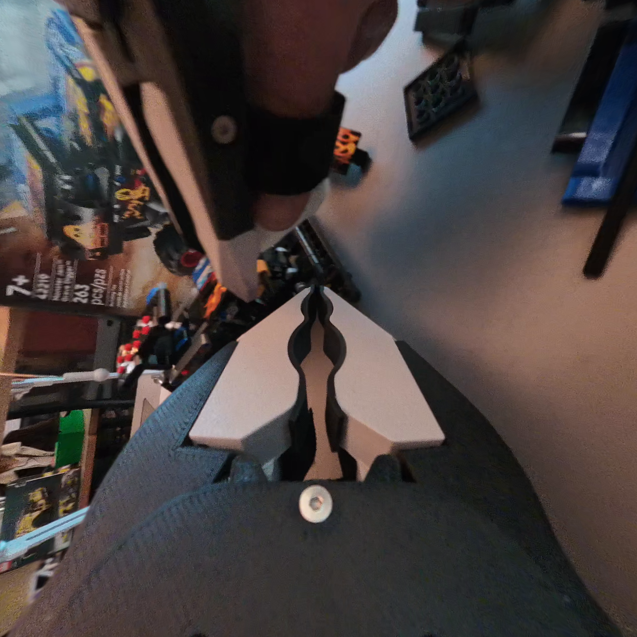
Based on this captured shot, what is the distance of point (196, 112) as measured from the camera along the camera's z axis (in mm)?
56

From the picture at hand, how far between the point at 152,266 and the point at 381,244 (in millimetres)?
185

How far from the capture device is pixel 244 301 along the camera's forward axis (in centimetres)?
14.2

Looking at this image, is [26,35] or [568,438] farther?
[26,35]

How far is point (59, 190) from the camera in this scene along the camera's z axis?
0.18 m

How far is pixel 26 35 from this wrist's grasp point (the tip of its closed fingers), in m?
0.26

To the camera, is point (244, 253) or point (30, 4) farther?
point (30, 4)

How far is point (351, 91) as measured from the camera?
17.9 cm

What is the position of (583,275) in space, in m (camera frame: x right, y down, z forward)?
(0.090, -0.015, 0.091)

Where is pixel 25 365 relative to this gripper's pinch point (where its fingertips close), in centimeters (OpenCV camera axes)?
(-112.2, 19.4, 87.0)

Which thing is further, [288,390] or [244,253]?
[244,253]

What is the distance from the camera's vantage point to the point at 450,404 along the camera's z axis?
72 millimetres

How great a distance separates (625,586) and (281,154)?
16.2cm

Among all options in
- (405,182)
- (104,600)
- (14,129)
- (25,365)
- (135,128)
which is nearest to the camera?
(104,600)

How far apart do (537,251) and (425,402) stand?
0.251 ft

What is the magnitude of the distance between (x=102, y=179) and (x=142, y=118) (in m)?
0.14

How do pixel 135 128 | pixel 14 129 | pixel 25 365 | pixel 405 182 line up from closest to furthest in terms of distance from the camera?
pixel 135 128 → pixel 405 182 → pixel 14 129 → pixel 25 365

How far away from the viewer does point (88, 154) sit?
194 millimetres

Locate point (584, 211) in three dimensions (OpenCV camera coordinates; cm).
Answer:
(9.2, -3.7, 9.2)

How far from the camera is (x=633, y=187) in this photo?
0.08 meters

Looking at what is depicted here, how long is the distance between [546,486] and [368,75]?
231 millimetres

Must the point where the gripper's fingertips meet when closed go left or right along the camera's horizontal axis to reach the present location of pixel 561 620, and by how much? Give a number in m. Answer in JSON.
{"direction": "right", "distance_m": 0.034}

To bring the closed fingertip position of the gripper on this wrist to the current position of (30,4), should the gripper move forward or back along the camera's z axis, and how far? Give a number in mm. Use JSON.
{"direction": "forward", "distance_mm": 25}

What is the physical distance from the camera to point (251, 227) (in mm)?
95

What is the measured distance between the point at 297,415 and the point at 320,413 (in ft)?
0.35

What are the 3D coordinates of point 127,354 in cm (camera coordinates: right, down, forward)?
(-13.0, 2.5, 18.2)

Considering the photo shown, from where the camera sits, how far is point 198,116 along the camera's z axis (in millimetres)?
57
